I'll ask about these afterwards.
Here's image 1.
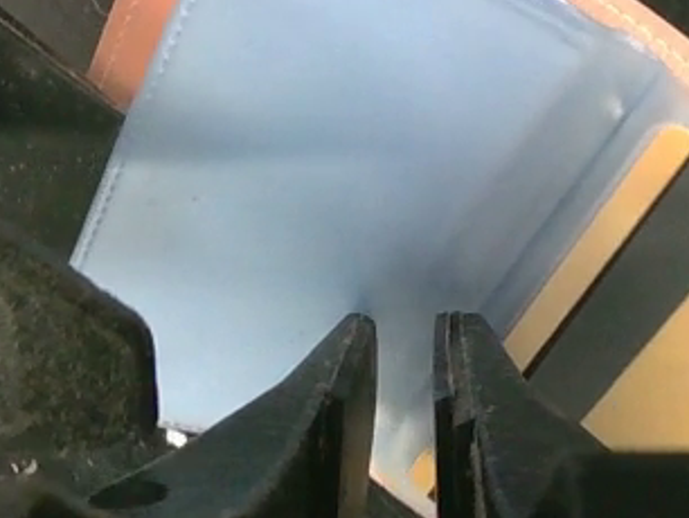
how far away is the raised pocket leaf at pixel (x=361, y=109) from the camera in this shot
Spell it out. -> one hundred forty-one millimetres
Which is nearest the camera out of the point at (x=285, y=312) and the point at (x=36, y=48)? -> the point at (x=36, y=48)
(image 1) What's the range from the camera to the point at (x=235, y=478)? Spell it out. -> eighty millimetres
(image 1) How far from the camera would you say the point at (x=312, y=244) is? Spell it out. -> one hundred fifty-three millimetres
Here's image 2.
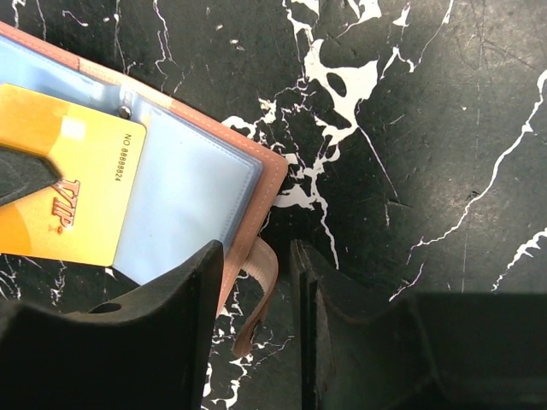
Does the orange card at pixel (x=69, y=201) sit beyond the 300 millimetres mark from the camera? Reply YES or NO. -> NO
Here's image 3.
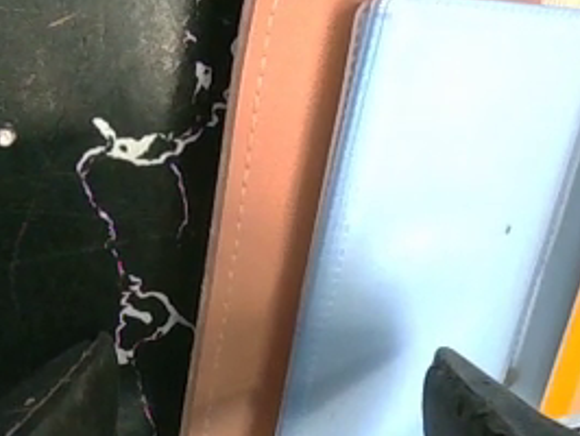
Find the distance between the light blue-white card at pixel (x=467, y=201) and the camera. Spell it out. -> one hundred forty-nine millimetres
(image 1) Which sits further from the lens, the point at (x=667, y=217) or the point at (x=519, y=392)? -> the point at (x=667, y=217)
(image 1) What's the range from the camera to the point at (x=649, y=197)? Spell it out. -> one hundred twenty-eight millimetres
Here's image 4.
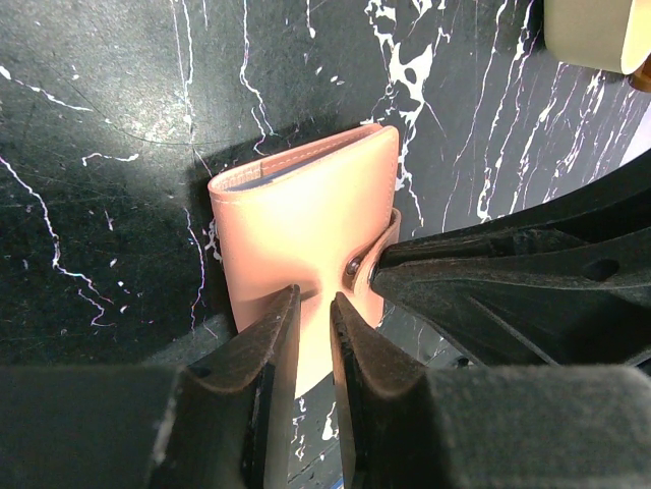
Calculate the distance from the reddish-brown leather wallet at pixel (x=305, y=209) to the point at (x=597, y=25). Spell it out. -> one hundred seventy-four millimetres
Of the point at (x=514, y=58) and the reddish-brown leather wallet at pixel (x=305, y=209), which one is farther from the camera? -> the point at (x=514, y=58)
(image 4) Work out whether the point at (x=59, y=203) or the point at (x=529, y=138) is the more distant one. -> the point at (x=529, y=138)
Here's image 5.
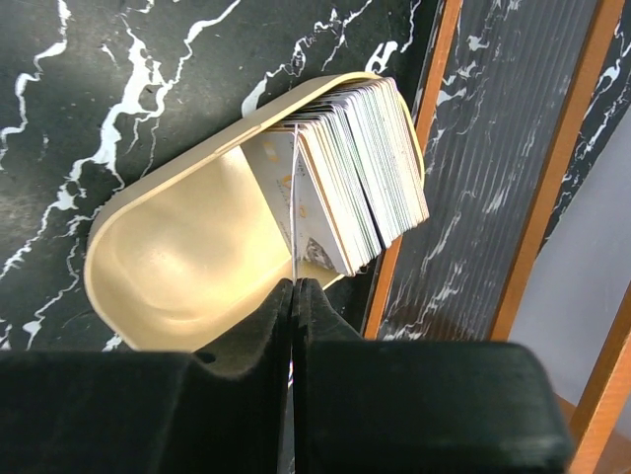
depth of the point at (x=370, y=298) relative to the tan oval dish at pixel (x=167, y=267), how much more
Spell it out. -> sixty-five millimetres
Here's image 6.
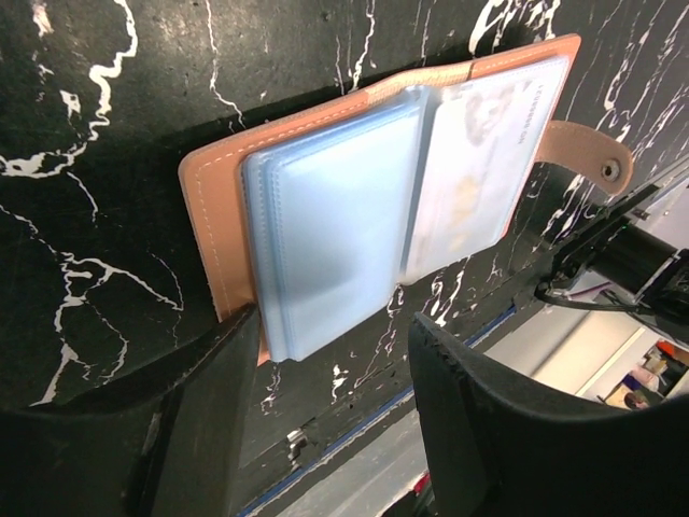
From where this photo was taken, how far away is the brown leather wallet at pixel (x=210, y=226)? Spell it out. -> one hundred twelve millimetres
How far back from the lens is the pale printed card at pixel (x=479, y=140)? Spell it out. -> one hundred fifty-six millimetres
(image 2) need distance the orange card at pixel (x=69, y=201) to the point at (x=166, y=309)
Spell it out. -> one hundred fourteen millimetres
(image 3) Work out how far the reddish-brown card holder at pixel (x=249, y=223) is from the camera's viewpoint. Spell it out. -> one hundred thirty-six millimetres
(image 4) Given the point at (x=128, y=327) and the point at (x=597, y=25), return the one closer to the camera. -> the point at (x=128, y=327)
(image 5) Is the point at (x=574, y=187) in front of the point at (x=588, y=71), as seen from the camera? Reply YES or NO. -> NO
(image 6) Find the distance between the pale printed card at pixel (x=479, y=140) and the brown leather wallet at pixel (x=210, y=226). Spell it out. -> one hundred three millimetres
